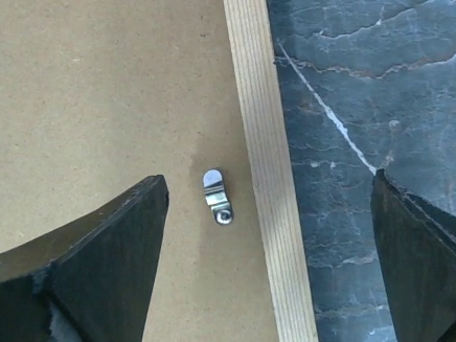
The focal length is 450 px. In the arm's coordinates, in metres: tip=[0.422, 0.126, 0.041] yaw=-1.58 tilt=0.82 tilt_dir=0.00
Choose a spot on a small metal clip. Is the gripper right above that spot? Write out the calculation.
Small metal clip: pixel (214, 186)
Spot straight below the gripper: (269, 174)
Offset right in the image ≈ -0.021 m
Offset up in the image ≈ -0.006 m
Image right, in the arm's axes = (cos(yaw), sin(yaw)) = (cos(-1.58), sin(-1.58)) = (-0.009, -1.000)
Image up, in the arm's axes = (-sin(yaw), cos(yaw)) = (1.000, -0.009)
Move = offset right × image right + offset up × image up = -0.021 × (-0.009, -1.000) + (-0.006) × (1.000, -0.009) = (-0.006, 0.021) m
Goal = tip + move = (0.422, 0.126) + (-0.006, 0.021) = (0.416, 0.147) m
Length of the move = √((-0.006)² + 0.021²) = 0.022 m
Lined up (within 0.02 m)? 0.022 ≥ 0.02, so no
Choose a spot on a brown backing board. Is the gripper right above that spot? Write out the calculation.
Brown backing board: pixel (32, 71)
Spot straight below the gripper: (269, 174)
Offset right in the image ≈ -0.093 m
Offset up in the image ≈ 0.039 m
Image right, in the arm's axes = (cos(yaw), sin(yaw)) = (cos(-1.58), sin(-1.58)) = (-0.009, -1.000)
Image up, in the arm's axes = (-sin(yaw), cos(yaw)) = (1.000, -0.009)
Move = offset right × image right + offset up × image up = -0.093 × (-0.009, -1.000) + 0.039 × (1.000, -0.009) = (0.040, 0.093) m
Goal = tip + move = (0.422, 0.126) + (0.040, 0.093) = (0.462, 0.219) m
Length of the move = √(0.040² + 0.093²) = 0.101 m
Lined up (within 0.02 m)? 0.101 ≥ 0.02, so no
